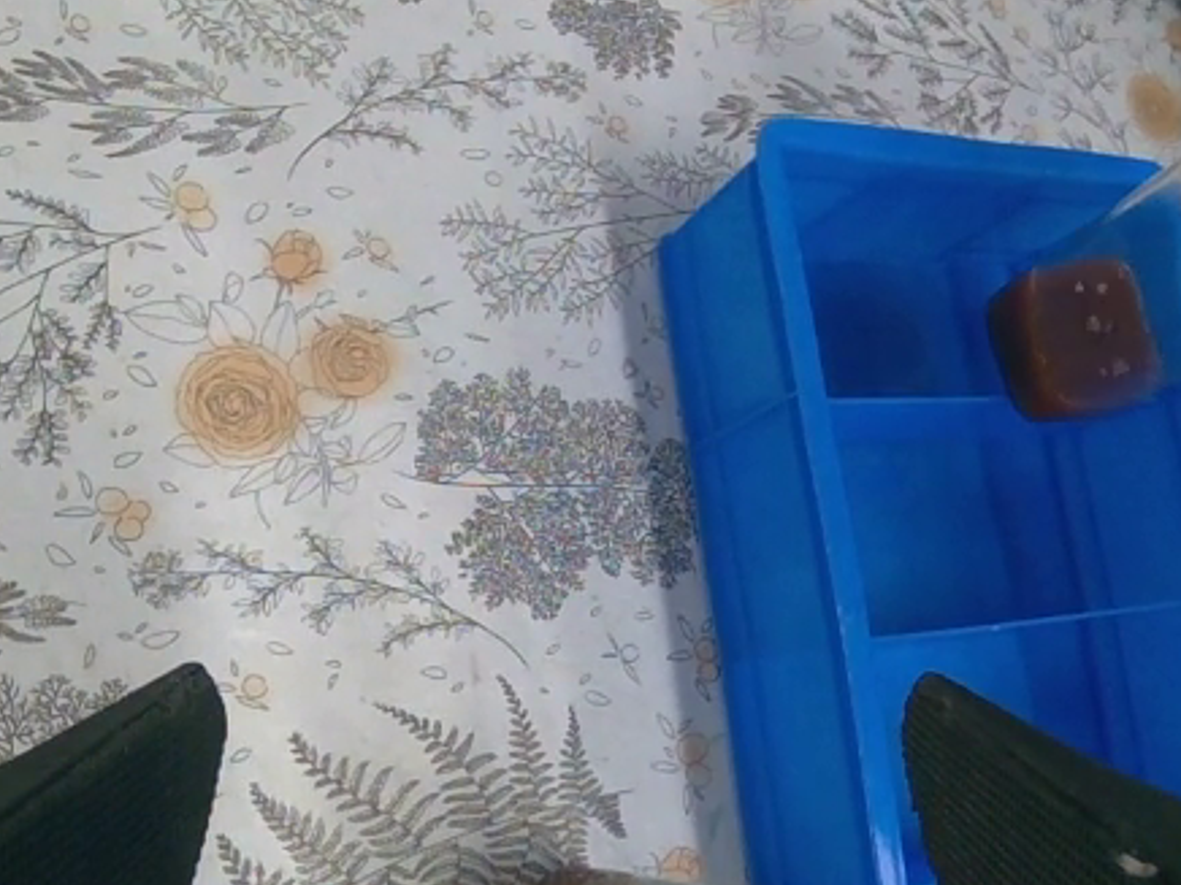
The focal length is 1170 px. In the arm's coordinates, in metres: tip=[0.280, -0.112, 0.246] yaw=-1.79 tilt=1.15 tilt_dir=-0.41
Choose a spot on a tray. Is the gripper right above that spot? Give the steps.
Tray: pixel (716, 426)
Spot straight below the gripper: (268, 770)
Offset right in the picture ≈ 0.145 m
Offset up in the picture ≈ 0.125 m
Picture right, in the arm's axes = (cos(yaw), sin(yaw)) = (cos(-1.79), sin(-1.79)) = (-0.217, -0.976)
Picture up, in the arm's axes = (-sin(yaw), cos(yaw)) = (0.976, -0.217)
Move = offset right × picture right + offset up × picture up = 0.145 × (-0.217, -0.976) + 0.125 × (0.976, -0.217) = (0.091, -0.169) m
Target = tip + move = (0.280, -0.112) + (0.091, -0.169) = (0.371, -0.281) m
Distance to move = √(0.091² + (-0.169)²) = 0.192 m
Lined up (within 0.02 m)? 0.192 ≥ 0.02, so no
